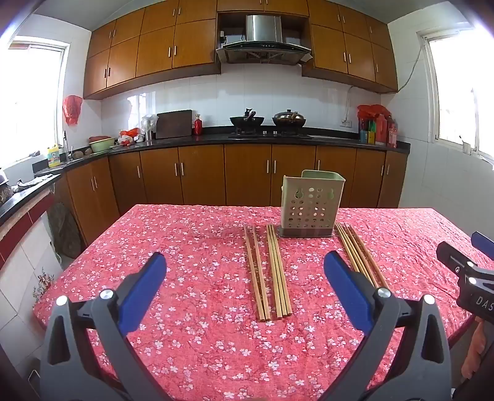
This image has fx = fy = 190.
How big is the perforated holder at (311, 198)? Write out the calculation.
Real size ~ 15.5 cm
Opposite edges: (310, 237), (314, 170)
Size in the image = sqrt((314 - 310)**2 + (237 - 170)**2) = 67 px
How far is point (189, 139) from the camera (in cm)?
155.7
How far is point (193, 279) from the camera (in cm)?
29.7
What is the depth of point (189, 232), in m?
0.440
